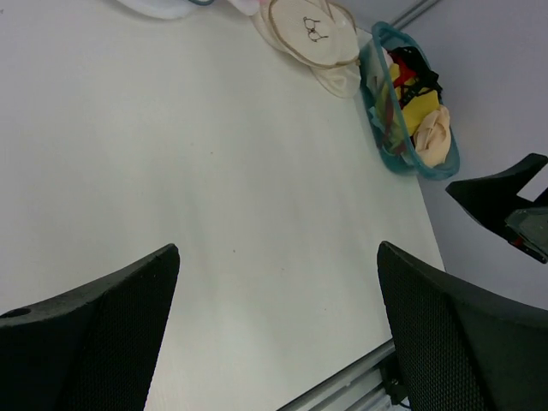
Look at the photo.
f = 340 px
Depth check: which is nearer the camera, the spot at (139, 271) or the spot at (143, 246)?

the spot at (139, 271)

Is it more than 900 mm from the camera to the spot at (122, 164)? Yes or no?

no

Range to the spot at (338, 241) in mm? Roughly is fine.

576 mm

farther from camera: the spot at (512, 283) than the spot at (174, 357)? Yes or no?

yes

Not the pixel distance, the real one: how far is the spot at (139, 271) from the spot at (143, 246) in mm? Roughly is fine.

282 mm

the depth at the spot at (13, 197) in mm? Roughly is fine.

306 mm

